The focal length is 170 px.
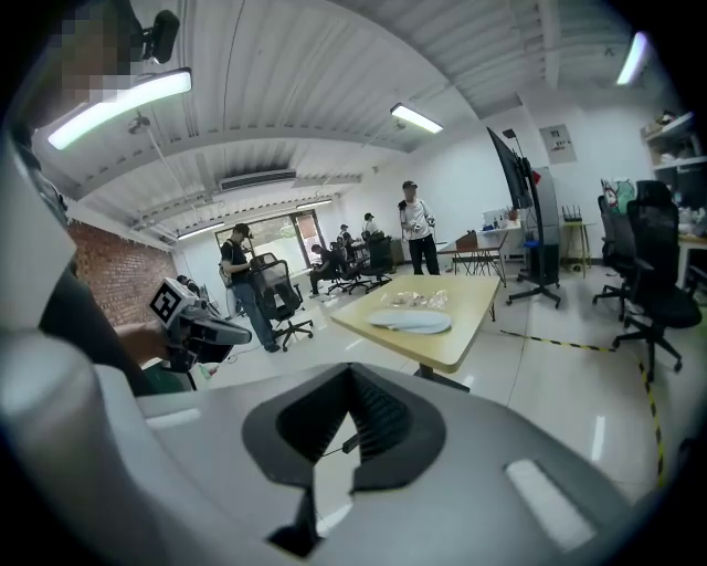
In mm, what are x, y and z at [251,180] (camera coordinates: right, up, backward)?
(-1734, 1726, -2358)

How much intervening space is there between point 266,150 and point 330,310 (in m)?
2.905

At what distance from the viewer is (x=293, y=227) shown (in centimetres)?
515.4

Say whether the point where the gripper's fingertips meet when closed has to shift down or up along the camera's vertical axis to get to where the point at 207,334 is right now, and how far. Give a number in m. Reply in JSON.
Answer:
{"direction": "down", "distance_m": 0.040}

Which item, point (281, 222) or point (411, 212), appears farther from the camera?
point (281, 222)

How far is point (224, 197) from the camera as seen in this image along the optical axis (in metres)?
2.361

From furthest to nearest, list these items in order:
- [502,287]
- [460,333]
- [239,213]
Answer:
[239,213]
[502,287]
[460,333]

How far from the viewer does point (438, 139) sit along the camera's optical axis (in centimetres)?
260.2

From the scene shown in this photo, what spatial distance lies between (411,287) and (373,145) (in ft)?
10.383

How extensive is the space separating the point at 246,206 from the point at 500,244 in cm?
543.3

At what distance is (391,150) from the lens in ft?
10.053

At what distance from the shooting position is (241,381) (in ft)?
4.938

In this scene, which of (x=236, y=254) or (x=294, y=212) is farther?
(x=294, y=212)

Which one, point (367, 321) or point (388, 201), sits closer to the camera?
point (367, 321)

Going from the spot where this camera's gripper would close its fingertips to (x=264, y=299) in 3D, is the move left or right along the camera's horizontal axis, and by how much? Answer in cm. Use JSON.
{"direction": "left", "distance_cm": 102.1}

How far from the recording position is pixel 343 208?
18.550 ft

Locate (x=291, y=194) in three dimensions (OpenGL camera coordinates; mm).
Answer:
(-1783, 2541, -4392)

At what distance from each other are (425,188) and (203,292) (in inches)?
211.11

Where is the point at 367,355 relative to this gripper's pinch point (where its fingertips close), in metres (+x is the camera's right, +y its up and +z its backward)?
(0.154, -0.670, -1.428)

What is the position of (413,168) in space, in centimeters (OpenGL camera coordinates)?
(141.8, 258.9, -328.7)

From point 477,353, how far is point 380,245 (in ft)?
7.871

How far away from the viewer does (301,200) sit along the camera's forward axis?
16.772 feet

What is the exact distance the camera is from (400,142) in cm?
291.2

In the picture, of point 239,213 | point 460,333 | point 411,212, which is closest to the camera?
point 460,333

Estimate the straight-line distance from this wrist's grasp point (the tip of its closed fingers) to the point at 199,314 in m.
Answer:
0.310

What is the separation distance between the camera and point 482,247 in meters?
1.233

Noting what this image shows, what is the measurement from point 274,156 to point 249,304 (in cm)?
250.6
